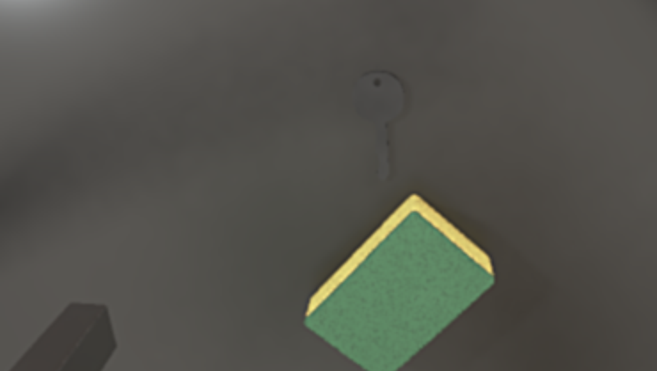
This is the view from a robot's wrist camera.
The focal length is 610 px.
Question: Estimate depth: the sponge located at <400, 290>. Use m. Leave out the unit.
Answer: 0.318

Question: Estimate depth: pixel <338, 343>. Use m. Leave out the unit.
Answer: 0.334

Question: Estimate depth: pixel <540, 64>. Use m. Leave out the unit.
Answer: 0.297

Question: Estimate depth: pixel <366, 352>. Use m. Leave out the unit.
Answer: 0.334

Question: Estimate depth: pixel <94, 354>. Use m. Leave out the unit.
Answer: 0.101

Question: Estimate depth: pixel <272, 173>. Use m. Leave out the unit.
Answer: 0.336

